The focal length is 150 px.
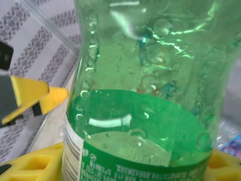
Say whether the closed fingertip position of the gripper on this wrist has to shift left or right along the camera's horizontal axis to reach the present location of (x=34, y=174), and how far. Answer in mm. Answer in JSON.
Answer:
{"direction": "left", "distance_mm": 32}

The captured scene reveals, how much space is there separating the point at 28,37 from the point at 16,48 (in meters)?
0.08

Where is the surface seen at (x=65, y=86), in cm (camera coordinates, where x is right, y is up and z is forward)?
(-32.1, 3.4, 86.0)

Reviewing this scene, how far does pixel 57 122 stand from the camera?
2.305ft

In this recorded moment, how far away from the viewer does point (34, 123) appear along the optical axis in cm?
79.5

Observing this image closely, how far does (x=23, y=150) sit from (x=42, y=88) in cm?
78.1

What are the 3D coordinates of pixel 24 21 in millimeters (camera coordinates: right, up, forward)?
(-463, 336, 704)

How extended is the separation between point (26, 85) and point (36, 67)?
2.319 ft

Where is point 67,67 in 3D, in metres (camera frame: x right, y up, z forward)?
(-0.330, 0.155, 0.926)

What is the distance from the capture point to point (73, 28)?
0.77 metres

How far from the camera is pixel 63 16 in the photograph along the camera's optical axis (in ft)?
2.36

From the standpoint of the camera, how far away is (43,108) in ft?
0.92

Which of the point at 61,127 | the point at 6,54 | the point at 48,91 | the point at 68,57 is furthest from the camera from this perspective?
the point at 68,57

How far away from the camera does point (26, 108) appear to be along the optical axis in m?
0.17

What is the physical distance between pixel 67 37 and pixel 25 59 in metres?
0.27

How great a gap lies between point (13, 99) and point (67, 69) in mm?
814

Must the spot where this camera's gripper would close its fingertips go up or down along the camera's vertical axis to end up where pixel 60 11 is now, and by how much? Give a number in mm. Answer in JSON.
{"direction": "up", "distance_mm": 414}

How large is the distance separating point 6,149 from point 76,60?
1.995 ft

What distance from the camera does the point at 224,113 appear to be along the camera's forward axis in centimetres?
35.7

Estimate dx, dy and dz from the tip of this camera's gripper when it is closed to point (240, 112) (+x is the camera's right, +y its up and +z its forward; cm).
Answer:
(25.2, -0.7, 21.5)

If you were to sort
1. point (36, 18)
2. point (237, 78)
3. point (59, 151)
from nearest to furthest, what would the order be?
point (59, 151) < point (237, 78) < point (36, 18)

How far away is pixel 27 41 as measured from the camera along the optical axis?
72.7cm

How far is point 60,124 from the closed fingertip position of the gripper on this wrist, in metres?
0.66

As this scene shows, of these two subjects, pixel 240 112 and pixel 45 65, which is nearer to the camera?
pixel 240 112

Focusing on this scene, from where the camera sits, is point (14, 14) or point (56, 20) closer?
point (14, 14)

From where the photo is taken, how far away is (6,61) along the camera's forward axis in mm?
236
